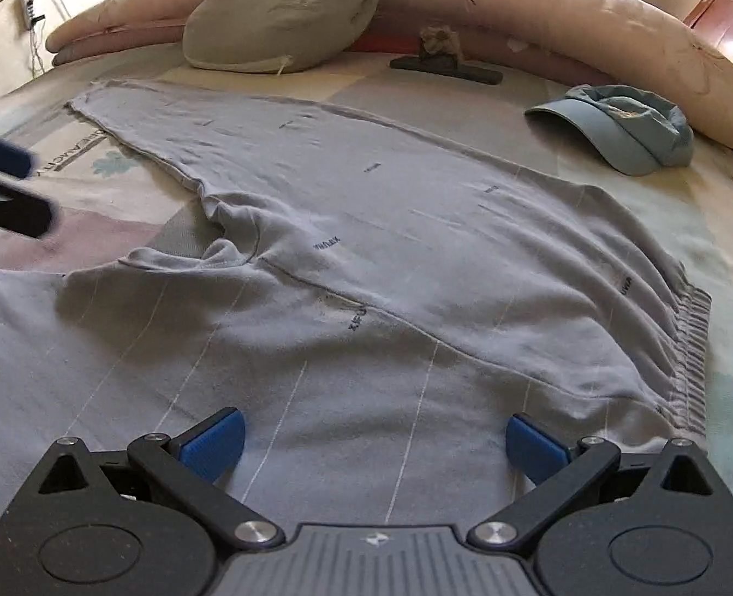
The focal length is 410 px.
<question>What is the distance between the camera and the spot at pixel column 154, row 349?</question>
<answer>16.4 cm.</answer>
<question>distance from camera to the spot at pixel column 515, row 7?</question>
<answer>51.7 cm.</answer>
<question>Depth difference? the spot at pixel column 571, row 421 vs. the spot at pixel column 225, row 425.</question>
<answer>2.1 cm.</answer>
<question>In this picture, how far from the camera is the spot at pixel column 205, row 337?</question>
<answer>16.9 cm.</answer>
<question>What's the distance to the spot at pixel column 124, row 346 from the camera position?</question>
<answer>16.5 cm.</answer>
